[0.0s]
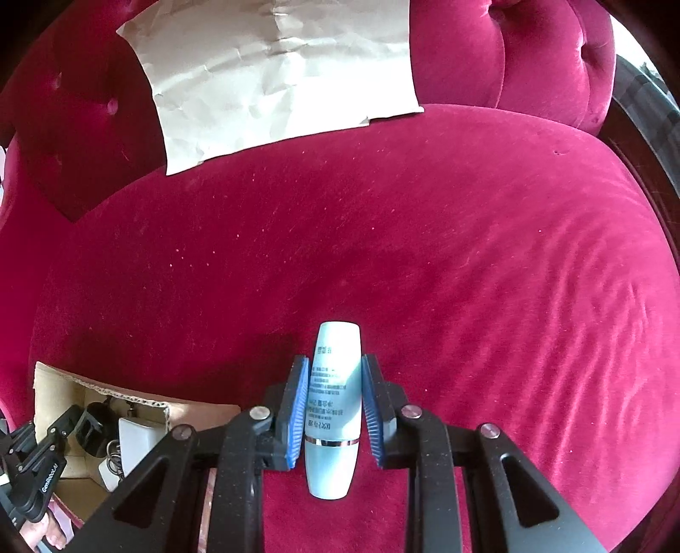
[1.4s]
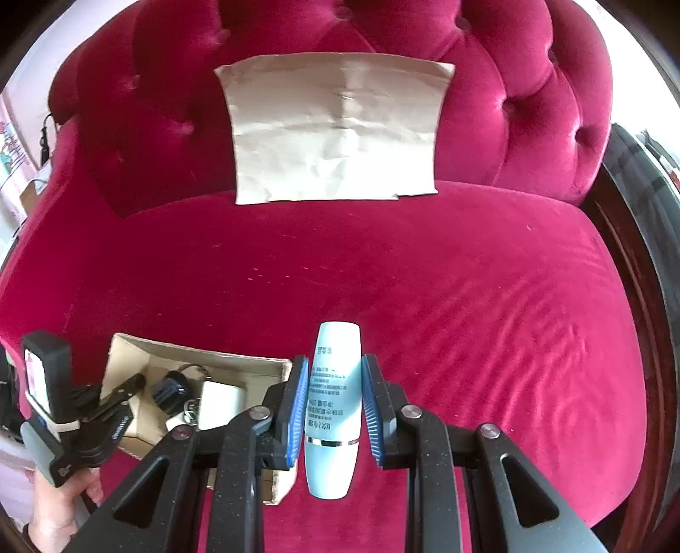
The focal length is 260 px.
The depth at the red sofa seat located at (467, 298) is 276 mm.
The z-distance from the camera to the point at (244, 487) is 45 mm.
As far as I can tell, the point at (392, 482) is 197 mm from the camera.
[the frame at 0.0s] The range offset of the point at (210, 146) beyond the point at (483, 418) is 121 mm.
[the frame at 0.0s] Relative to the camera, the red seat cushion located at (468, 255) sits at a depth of 159 mm.
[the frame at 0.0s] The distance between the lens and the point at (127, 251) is 219 mm.
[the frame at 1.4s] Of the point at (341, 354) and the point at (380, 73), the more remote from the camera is the point at (380, 73).
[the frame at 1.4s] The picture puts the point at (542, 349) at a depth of 238 mm.
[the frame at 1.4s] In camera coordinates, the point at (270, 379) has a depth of 250 mm.
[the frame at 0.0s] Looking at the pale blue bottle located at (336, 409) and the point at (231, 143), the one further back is the point at (231, 143).
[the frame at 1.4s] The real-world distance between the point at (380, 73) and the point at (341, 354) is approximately 335 mm.
